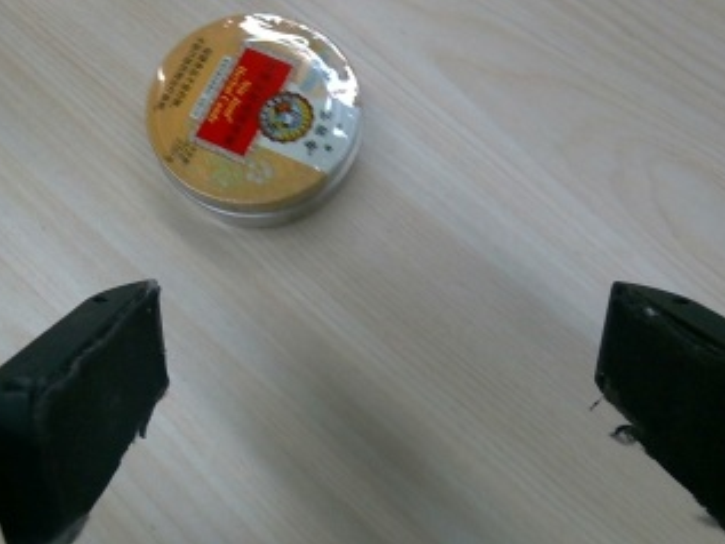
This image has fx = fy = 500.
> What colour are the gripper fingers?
Black
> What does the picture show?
A small round candy tin with a gold, red and white lid sits on a pale wood-grain surface, with two dark gripper fingers at the lower edges.
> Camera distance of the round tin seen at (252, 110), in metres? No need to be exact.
Close to 0.16 meters.
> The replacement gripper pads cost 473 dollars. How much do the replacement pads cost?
The replacement gripper pads cost 473 dollars.
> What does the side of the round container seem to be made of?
Silvery metal
